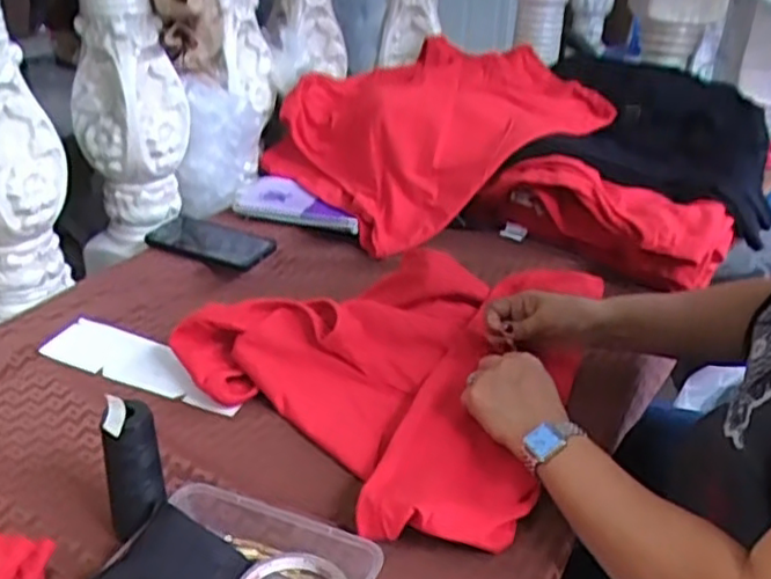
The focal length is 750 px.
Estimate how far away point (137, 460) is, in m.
0.55
